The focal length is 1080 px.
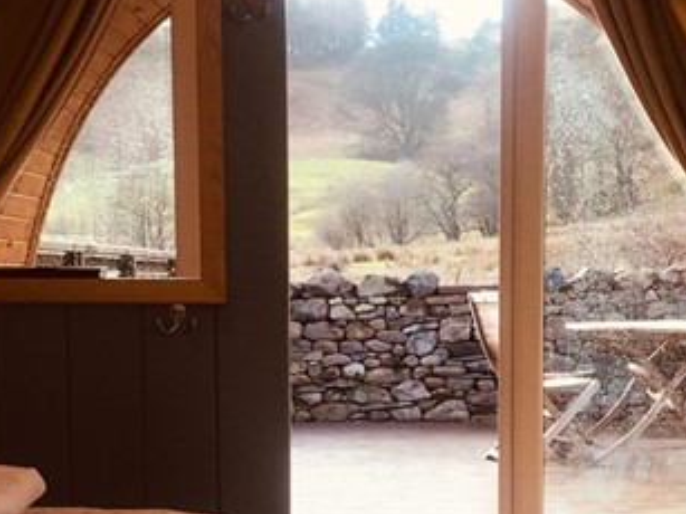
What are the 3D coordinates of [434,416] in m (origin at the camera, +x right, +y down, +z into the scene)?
(0.67, 1.17, 7.83)

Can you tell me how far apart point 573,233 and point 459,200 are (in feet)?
3.59

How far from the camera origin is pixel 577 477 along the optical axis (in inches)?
140

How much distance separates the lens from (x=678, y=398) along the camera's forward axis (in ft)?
11.6

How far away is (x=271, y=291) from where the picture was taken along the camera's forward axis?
6.92 ft

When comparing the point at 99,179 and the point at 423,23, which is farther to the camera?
the point at 423,23

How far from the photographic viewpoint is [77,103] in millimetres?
3344

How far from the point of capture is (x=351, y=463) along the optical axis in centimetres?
643

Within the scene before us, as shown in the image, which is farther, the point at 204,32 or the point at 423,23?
the point at 423,23

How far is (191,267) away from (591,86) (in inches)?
62.6

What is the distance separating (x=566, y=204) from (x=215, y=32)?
1.76 metres

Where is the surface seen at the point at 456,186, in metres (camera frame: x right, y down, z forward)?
(0.47, -0.29, 4.49)

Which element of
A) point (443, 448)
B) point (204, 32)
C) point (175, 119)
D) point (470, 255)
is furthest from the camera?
point (443, 448)

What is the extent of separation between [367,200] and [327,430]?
2684 millimetres

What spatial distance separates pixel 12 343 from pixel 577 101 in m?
2.10

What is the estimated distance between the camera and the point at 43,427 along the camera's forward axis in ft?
7.06

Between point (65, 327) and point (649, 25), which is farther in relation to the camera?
point (649, 25)

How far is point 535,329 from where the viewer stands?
3510 millimetres

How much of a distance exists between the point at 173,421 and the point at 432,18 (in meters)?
2.29

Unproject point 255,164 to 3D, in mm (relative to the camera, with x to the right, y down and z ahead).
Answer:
(-167, -178, 2106)

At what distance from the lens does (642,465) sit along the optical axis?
3.55 m

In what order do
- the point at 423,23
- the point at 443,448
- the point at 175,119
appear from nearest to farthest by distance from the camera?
1. the point at 175,119
2. the point at 423,23
3. the point at 443,448

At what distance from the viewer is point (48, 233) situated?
3.26 m
